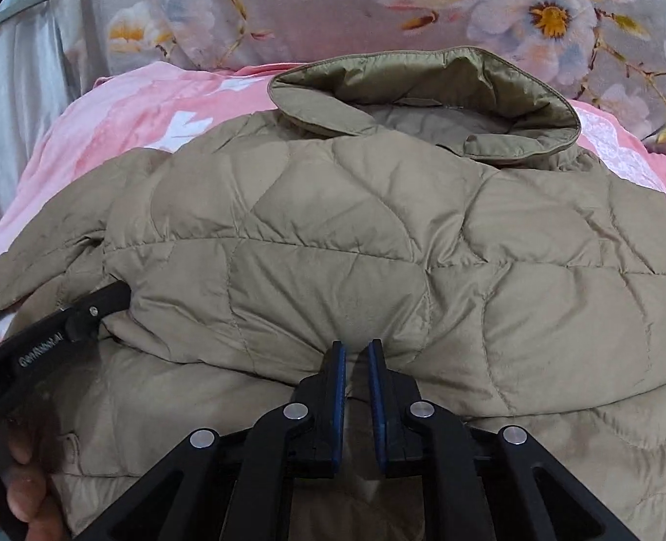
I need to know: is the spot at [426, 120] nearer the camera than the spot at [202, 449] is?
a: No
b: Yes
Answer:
a
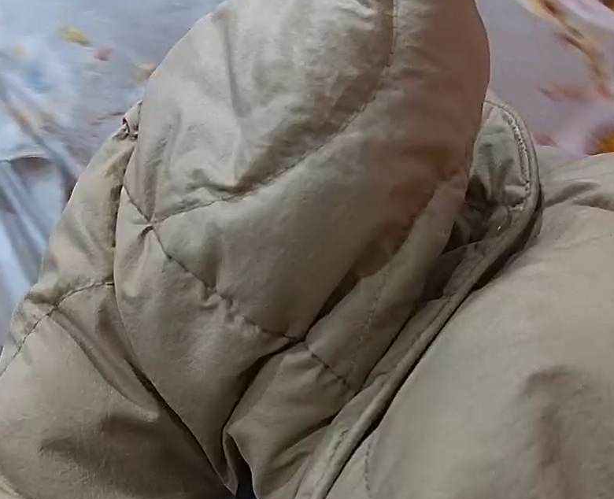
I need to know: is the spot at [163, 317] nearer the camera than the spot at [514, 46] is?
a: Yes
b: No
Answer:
a
